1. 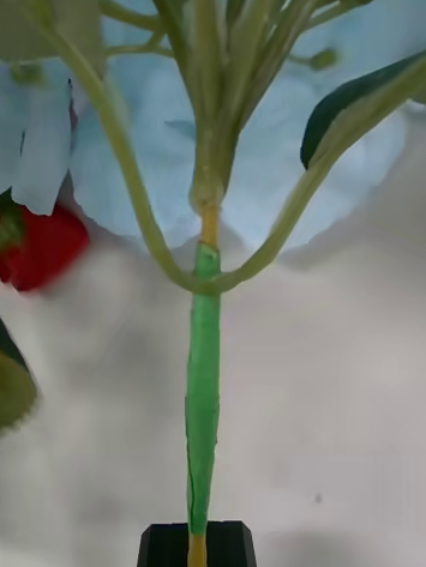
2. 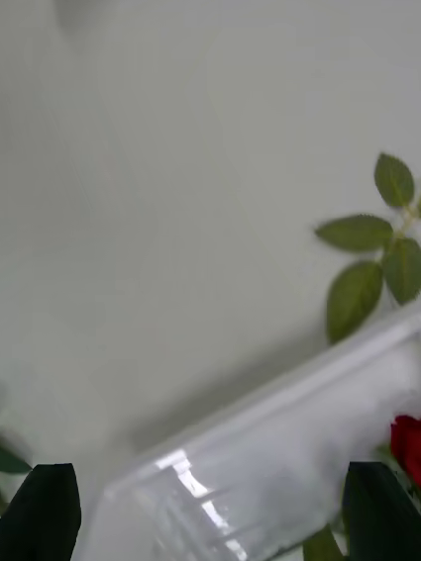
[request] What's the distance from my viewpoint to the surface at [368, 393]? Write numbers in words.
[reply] Three hundred forty-one millimetres
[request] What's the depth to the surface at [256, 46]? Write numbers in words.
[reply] Three hundred eighteen millimetres
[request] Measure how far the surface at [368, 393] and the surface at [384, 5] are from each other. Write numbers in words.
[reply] Three hundred fourteen millimetres
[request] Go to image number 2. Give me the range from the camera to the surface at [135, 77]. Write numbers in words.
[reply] Three hundred thirty-five millimetres
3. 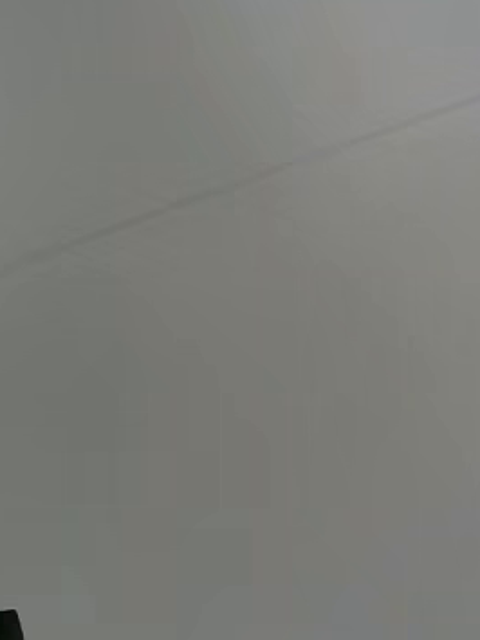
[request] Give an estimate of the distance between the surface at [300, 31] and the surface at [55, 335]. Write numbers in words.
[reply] One hundred ninety-six millimetres
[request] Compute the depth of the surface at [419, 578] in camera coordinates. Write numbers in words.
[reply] Two hundred seventy-two millimetres
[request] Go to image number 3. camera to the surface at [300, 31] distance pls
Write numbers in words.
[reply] Three hundred fifty-seven millimetres
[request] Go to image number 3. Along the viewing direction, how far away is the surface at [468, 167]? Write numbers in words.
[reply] Three hundred twenty-two millimetres
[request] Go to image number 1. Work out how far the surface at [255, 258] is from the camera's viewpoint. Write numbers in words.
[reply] One hundred twenty-eight millimetres
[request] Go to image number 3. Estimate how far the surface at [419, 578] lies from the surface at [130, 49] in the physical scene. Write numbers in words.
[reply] Two hundred eighty-seven millimetres
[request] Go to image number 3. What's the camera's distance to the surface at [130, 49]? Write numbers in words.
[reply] Three hundred sixty-six millimetres
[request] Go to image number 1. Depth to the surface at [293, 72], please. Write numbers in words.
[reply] One hundred twenty-three millimetres
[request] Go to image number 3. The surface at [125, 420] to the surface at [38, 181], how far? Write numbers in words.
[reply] One hundred twenty-nine millimetres
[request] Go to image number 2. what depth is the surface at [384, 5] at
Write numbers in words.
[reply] Three hundred one millimetres
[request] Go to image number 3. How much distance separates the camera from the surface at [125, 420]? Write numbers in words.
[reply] Three hundred five millimetres
